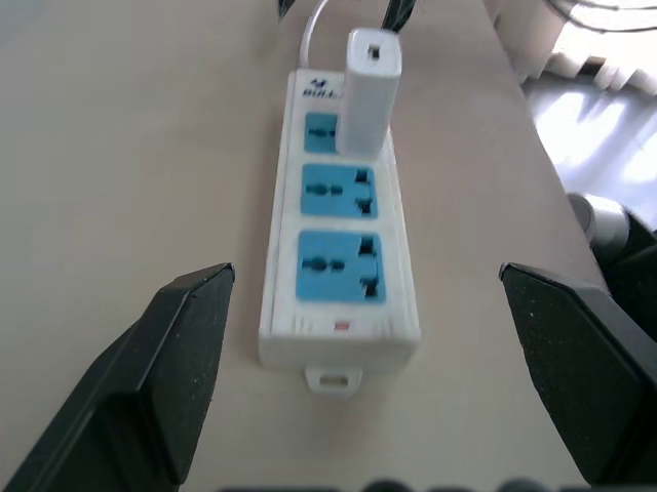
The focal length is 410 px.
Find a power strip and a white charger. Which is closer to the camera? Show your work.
Power strip: at (339, 317), depth ≈ 13.7 cm
White charger: at (373, 71), depth ≈ 15.9 cm
Depths: 13.7 < 15.9
Answer: power strip
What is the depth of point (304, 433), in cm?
14.9
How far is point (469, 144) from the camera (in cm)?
26.0
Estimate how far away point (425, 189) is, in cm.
23.1
